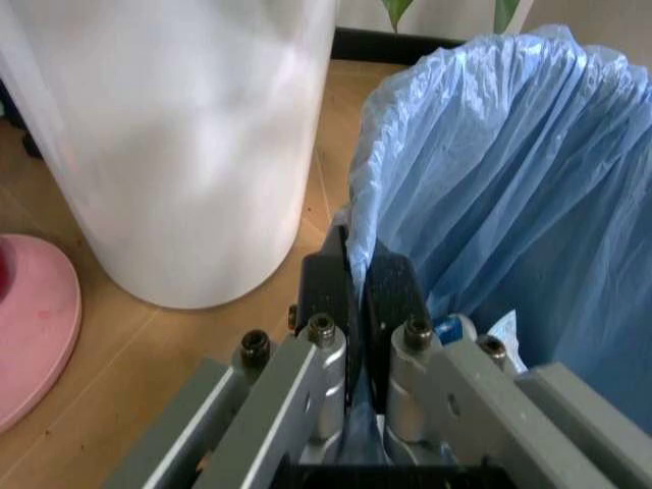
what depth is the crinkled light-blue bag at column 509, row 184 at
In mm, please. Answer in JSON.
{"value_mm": 197}
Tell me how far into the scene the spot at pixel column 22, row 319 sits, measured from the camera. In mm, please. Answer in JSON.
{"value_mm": 415}
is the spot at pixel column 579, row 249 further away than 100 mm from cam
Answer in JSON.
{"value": true}
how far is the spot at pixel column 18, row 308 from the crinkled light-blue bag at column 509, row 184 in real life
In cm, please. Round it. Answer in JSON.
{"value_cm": 56}
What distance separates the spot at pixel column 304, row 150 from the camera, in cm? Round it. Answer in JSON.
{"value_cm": 41}
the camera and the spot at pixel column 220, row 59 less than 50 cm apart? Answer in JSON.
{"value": true}
